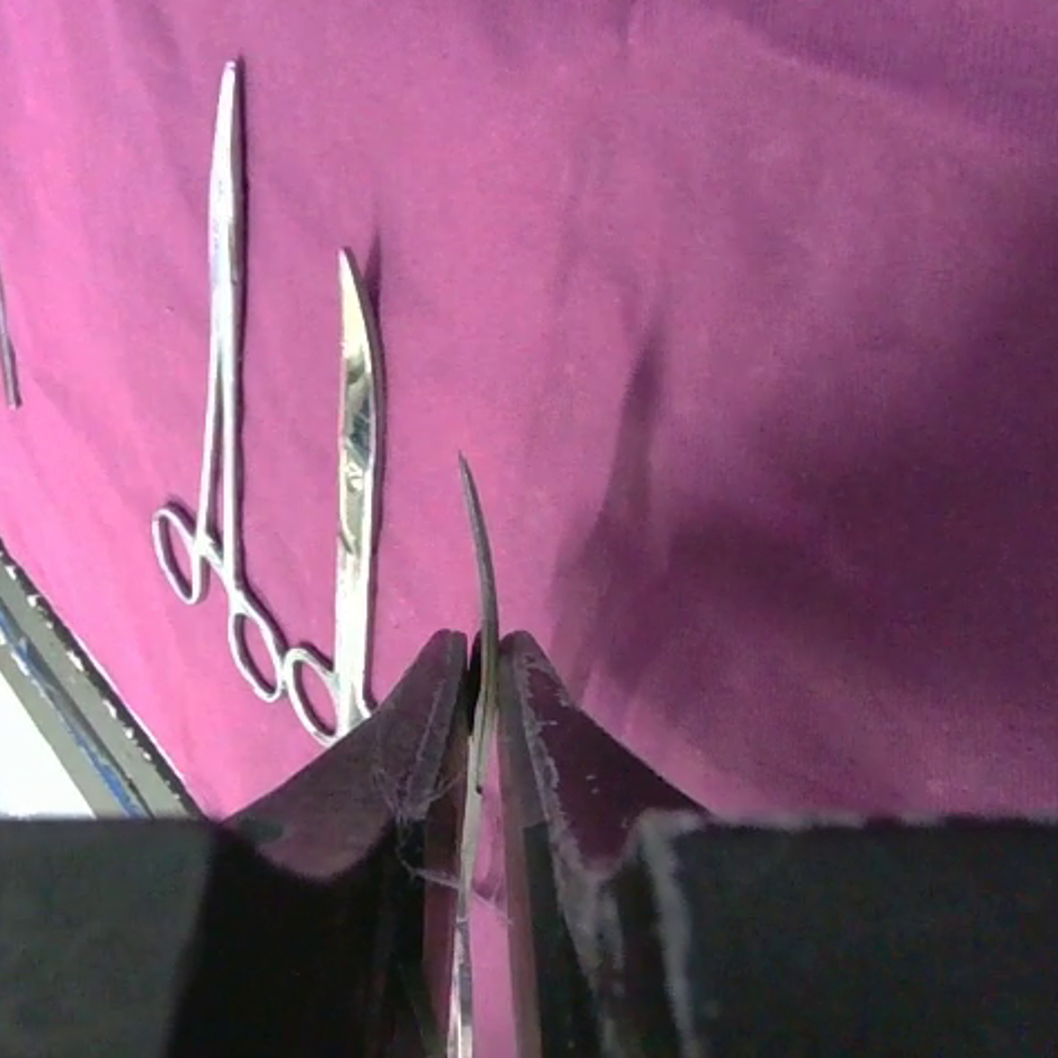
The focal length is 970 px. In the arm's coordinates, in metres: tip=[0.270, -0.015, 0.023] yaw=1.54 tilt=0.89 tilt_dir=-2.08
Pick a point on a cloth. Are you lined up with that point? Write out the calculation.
Cloth: pixel (895, 285)
Going straight down, the gripper lands at: (563, 606)
Offset right in the picture ~ 0.046 m
Offset up in the picture ~ 0.061 m
Picture right, in the arm's axes = (cos(yaw), sin(yaw)) = (cos(1.54), sin(1.54)) = (0.031, 1.000)
Picture up, in the arm's axes = (-sin(yaw), cos(yaw)) = (-1.000, 0.031)
Move = offset right * picture right + offset up * picture up = 0.046 * (0.031, 1.000) + 0.061 * (-1.000, 0.031) = (-0.060, 0.048) m
New position = tip + move = (0.270, -0.015) + (-0.060, 0.048) = (0.210, 0.033) m
Distance to move = sqrt((-0.060)**2 + 0.048**2) = 0.077 m
Lined up (within 0.02 m)? 0.077 >= 0.02, so no
